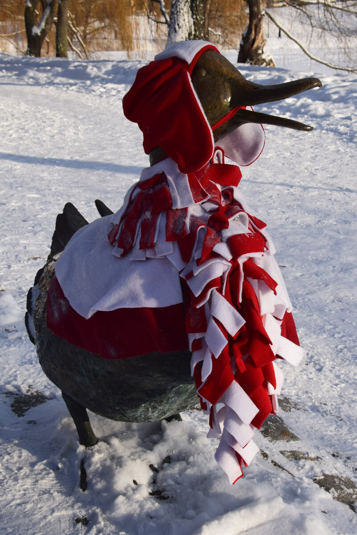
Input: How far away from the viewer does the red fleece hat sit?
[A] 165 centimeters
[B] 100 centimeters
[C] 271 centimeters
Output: A
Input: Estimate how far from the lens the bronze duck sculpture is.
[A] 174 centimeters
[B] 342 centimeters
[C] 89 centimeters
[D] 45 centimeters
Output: A
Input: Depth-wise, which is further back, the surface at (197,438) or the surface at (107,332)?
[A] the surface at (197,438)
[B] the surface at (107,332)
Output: A
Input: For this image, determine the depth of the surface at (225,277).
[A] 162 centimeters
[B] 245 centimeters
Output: A
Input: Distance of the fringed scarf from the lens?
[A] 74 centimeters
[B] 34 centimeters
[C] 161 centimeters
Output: C
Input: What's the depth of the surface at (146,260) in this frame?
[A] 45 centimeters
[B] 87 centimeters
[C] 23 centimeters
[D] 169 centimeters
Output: D
